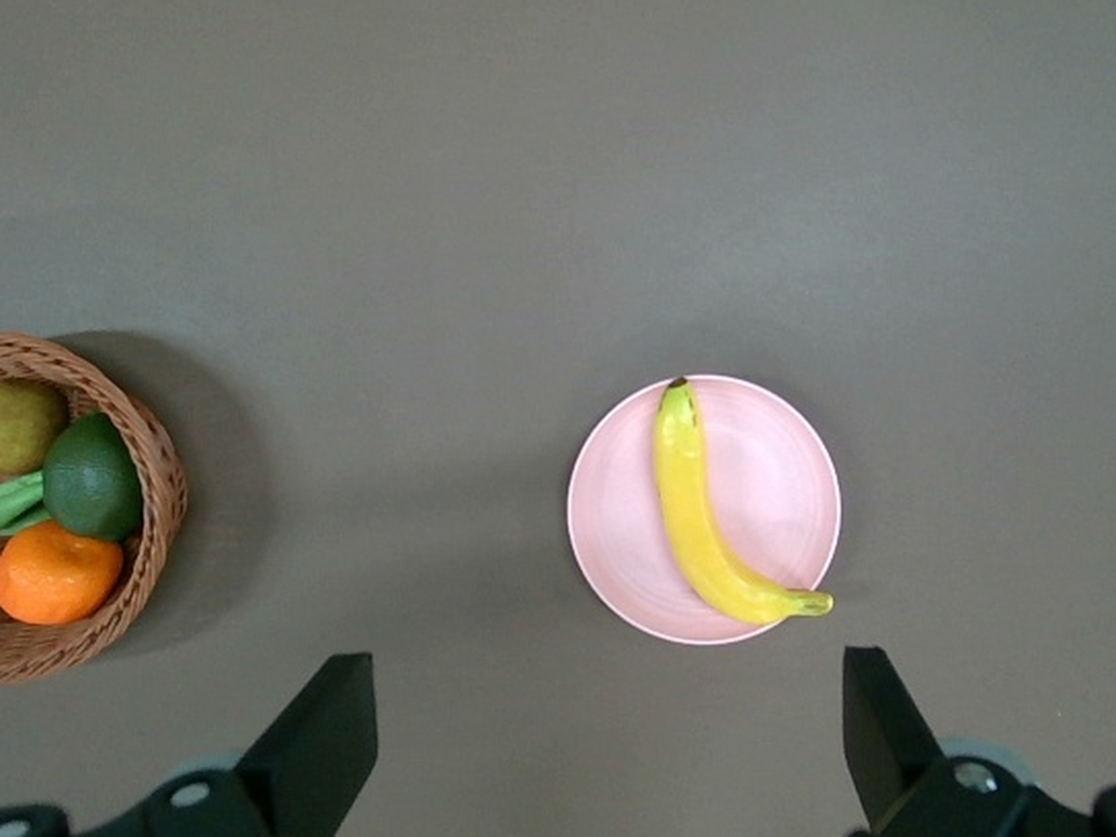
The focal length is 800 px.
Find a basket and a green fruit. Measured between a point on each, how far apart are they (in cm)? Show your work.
Basket: pixel (33, 649), depth ≈ 55.2 cm
Green fruit: pixel (33, 411), depth ≈ 54.6 cm
Offset across the image ≈ 16.7 cm
Depth offset = 55.2 - 54.6 = 0.6 cm
Straight-line distance = √(offset across the image² + depth offset²) = √(16.7² + 0.6²) = 16.7 cm
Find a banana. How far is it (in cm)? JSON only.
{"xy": [745, 595], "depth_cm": 56.4}
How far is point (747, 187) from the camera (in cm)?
58.1
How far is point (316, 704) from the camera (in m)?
0.126
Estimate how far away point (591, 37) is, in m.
0.578
